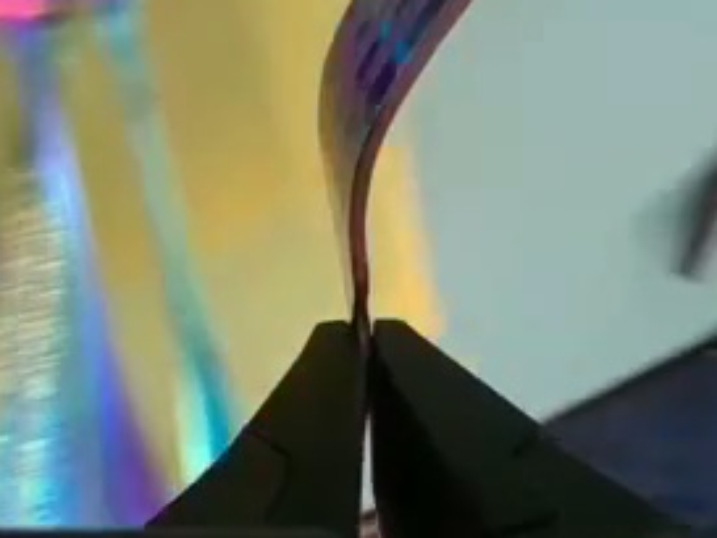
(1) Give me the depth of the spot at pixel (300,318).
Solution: Approximately 295 millimetres.
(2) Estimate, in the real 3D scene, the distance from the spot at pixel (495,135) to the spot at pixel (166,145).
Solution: The distance is about 113 millimetres.
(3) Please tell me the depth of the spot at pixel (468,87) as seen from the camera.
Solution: The camera is 264 millimetres from the spot at pixel (468,87).
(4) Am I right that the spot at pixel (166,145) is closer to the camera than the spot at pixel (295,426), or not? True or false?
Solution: false
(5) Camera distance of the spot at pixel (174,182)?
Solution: 234 millimetres or so.
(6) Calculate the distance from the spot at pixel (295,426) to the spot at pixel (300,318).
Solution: My estimate is 220 millimetres.
